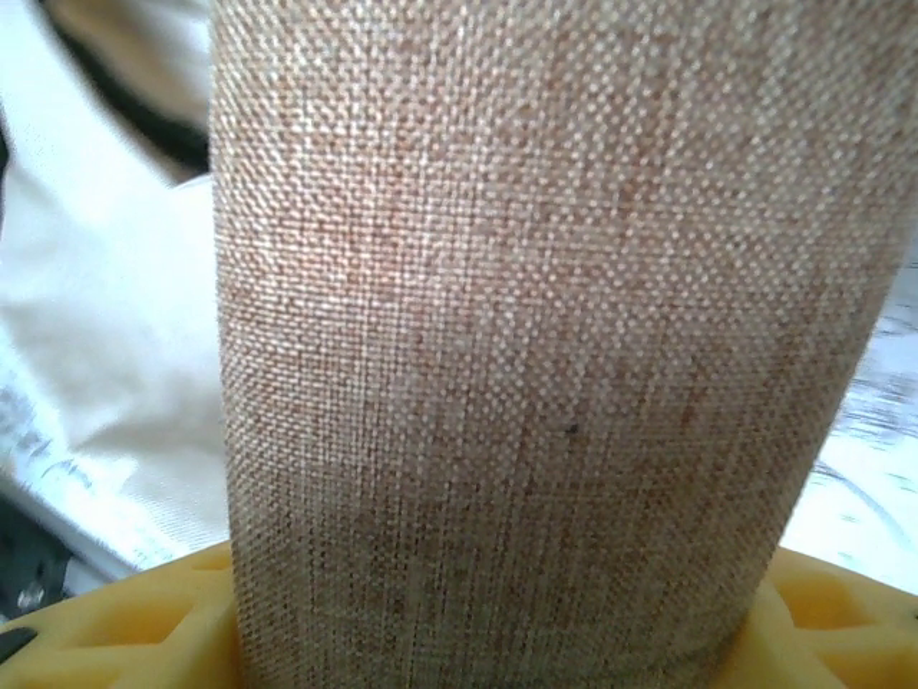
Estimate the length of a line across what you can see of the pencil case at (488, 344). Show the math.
Actual size ≈ 6.5 cm
Edges: (221, 344), (865, 344)
Size in pixels = 865 − 221 = 644 px
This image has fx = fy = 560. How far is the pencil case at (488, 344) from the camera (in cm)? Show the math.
Distance = focal length × actual size / size in pixels = 560 × 6.5 / 644 = 5.7 cm
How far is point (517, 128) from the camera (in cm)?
4.8
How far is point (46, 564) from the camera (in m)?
0.349
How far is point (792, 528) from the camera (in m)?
0.191
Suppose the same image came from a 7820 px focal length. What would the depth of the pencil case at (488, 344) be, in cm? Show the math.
Distance = focal length × actual size / size in pixels = 7820 × 6.5 / 644 = 78.9 cm
